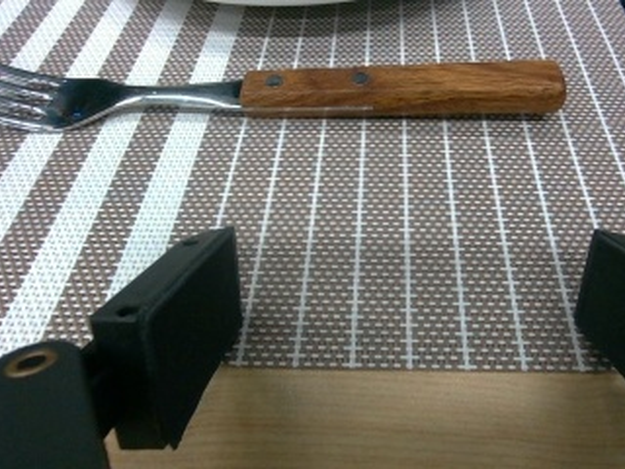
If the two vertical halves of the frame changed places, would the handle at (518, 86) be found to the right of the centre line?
No.
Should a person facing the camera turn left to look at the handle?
Yes.
